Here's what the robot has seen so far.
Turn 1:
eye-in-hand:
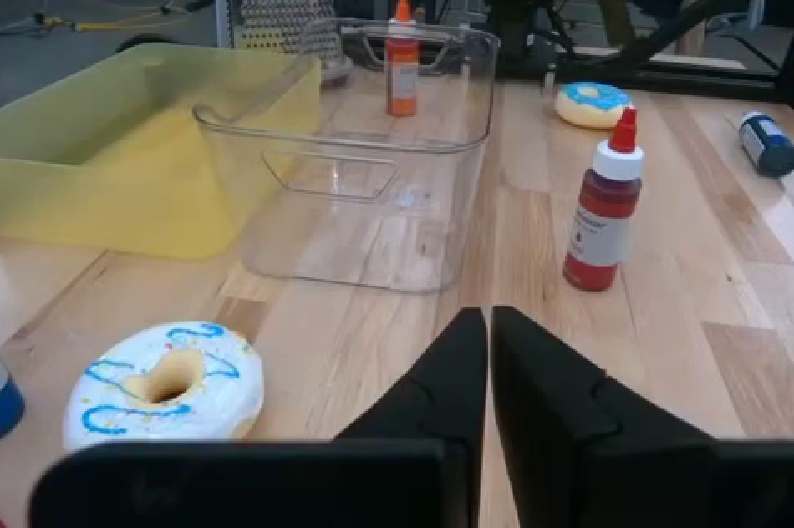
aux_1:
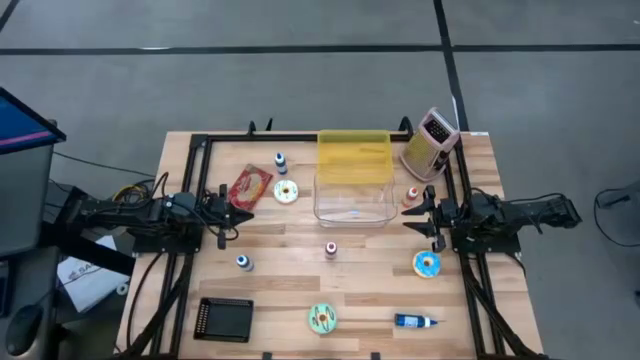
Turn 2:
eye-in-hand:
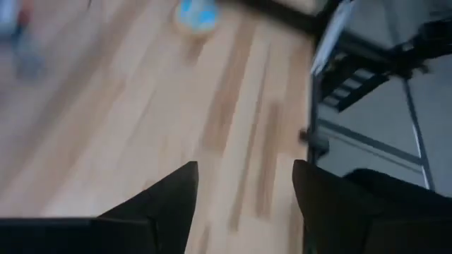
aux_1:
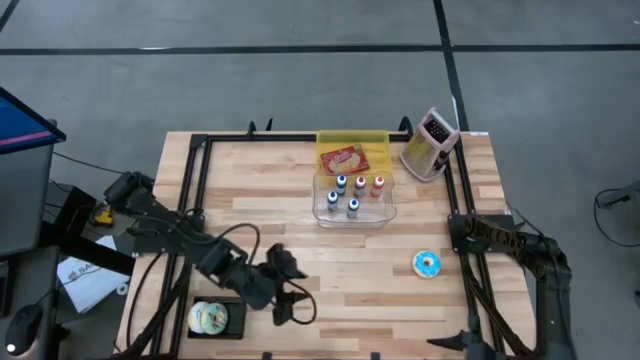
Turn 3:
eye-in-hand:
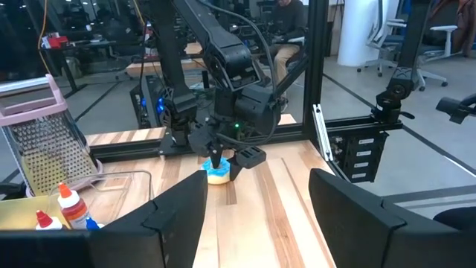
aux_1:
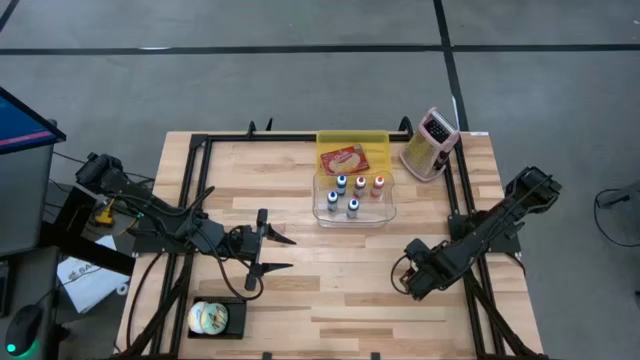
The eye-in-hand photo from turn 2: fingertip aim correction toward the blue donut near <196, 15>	left: 7.1 cm, up: 11.3 cm
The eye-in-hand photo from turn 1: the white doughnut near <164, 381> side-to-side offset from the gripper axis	left: 14.5 cm
